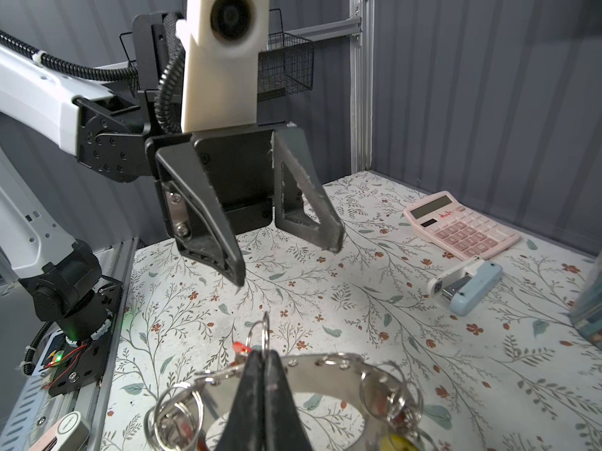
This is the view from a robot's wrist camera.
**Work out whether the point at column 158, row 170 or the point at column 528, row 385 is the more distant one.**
the point at column 528, row 385

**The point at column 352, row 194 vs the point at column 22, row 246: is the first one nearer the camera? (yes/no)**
no

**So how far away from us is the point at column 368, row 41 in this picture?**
71.1 centimeters

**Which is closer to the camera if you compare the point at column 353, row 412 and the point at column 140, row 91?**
the point at column 140, row 91

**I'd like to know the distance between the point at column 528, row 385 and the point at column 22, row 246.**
60.7 centimeters

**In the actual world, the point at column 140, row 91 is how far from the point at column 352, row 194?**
58.1 centimeters

